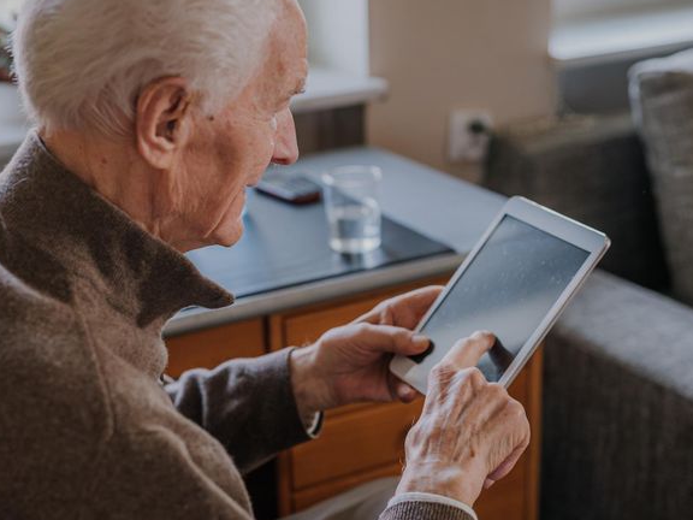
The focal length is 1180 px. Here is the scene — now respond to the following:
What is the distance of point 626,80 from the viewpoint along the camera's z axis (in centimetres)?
239

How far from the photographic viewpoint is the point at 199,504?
2.79ft

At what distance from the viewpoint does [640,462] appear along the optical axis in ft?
5.51

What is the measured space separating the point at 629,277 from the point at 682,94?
36cm

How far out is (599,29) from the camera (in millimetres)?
2439

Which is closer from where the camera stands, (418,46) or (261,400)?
(261,400)

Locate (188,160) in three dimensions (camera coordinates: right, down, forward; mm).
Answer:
(-131, -83, 980)

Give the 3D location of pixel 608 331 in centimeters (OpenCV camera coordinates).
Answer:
(39, 11, 174)

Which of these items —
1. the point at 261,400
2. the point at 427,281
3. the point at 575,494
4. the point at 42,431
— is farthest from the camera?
the point at 575,494

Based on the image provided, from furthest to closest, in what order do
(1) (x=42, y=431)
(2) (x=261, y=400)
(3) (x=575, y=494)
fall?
(3) (x=575, y=494) > (2) (x=261, y=400) > (1) (x=42, y=431)

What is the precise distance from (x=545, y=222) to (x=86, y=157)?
0.51 metres

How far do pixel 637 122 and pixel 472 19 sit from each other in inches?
13.3

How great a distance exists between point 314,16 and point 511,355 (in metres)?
1.13

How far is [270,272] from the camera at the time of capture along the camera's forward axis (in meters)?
1.48

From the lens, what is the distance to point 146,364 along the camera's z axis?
39.0 inches

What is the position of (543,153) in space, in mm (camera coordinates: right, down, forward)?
(332, -180, 1988)

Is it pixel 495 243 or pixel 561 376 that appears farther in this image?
pixel 561 376

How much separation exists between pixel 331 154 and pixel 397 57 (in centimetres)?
21

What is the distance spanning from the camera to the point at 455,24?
6.77ft

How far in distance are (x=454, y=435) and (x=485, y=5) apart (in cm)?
120

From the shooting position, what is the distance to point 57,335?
2.80 feet

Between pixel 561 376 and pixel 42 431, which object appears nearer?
pixel 42 431

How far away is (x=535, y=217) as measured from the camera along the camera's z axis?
4.10 ft
